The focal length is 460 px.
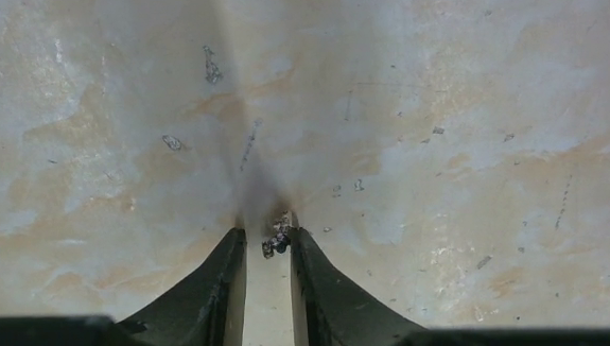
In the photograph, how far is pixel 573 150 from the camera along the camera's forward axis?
0.15 metres

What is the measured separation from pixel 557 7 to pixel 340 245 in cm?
9.2

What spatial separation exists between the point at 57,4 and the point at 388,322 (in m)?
0.10

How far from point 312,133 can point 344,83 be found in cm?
1.7

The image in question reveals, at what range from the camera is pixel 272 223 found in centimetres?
14.9

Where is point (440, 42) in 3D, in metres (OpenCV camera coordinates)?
(0.036, -0.034, 0.124)

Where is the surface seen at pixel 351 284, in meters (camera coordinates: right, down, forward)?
(0.010, 0.024, 0.099)

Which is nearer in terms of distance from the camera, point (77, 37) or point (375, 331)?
point (375, 331)

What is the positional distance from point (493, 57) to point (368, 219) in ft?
0.20

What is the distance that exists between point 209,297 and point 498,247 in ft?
0.38

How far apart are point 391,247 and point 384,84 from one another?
2.33 inches

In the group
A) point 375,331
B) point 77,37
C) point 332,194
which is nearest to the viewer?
point 375,331

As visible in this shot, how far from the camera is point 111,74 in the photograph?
0.389 feet

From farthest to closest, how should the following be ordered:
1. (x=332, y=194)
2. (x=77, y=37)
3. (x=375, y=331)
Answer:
(x=332, y=194)
(x=77, y=37)
(x=375, y=331)

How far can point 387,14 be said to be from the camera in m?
0.12

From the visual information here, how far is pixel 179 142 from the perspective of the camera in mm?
131

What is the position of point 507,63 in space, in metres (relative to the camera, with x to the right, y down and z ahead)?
(0.055, -0.030, 0.130)

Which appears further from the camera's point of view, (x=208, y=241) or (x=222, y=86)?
(x=208, y=241)

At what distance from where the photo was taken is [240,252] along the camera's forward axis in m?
0.12

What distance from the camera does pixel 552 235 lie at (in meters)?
0.16

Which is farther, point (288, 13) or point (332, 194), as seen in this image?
point (332, 194)

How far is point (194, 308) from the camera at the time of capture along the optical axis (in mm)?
81

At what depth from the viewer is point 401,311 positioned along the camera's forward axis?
176 mm
